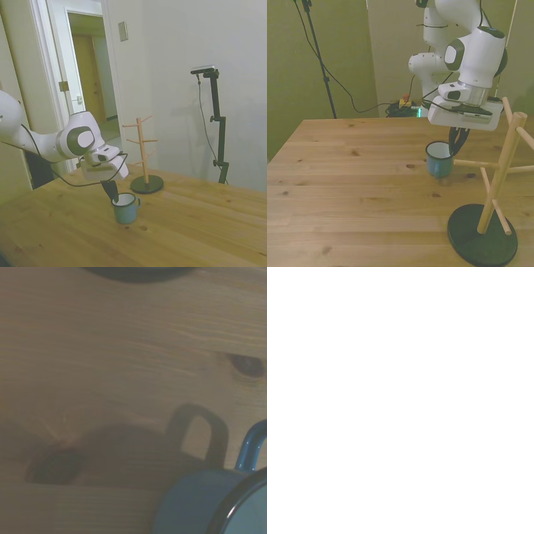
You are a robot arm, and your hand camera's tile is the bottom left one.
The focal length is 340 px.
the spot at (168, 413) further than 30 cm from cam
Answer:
Nope.
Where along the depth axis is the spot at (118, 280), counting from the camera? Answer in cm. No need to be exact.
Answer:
22 cm.
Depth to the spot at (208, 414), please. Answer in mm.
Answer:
221 mm.
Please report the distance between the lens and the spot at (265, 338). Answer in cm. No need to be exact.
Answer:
24 cm.
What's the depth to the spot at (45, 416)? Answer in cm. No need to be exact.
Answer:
20 cm.
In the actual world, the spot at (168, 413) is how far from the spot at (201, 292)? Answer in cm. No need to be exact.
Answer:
9 cm.
